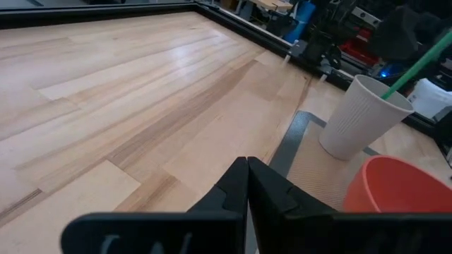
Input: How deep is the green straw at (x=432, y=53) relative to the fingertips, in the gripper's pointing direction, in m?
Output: 0.165
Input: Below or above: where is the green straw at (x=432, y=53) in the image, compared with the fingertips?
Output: above
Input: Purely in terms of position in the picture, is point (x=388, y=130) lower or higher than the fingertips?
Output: higher
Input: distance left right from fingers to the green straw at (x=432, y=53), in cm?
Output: right 21.2
